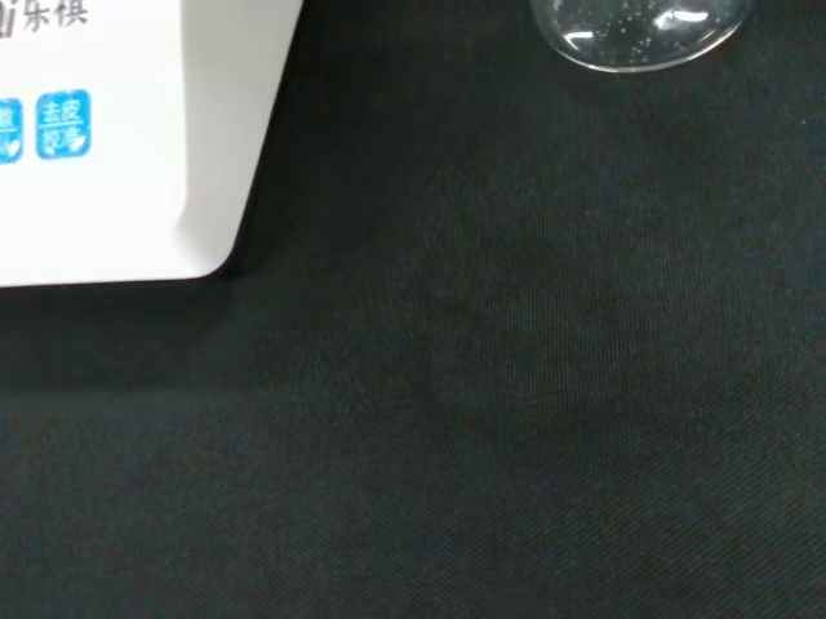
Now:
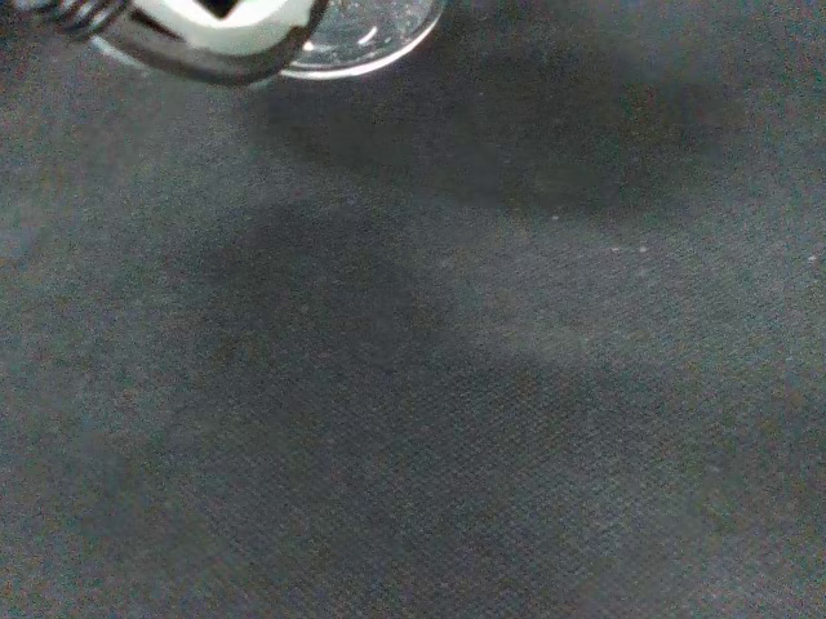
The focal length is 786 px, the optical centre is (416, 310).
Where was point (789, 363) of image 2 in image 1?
out of view
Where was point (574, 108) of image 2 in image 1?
out of view
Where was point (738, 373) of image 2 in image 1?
out of view
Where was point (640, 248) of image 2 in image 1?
out of view
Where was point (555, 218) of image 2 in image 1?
out of view
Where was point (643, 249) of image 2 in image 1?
out of view
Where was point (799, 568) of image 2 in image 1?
out of view
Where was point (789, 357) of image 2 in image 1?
out of view
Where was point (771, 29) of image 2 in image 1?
out of view
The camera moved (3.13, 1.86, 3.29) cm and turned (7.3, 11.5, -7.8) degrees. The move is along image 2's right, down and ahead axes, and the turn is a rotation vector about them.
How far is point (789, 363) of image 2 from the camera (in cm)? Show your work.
Same point in image 1: out of view, so can't triangulate
Estimated depth ≈ 10.9 cm
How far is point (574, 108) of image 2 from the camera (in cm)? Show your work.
Same point in image 1: out of view, so can't triangulate
Estimated depth ≈ 14.3 cm
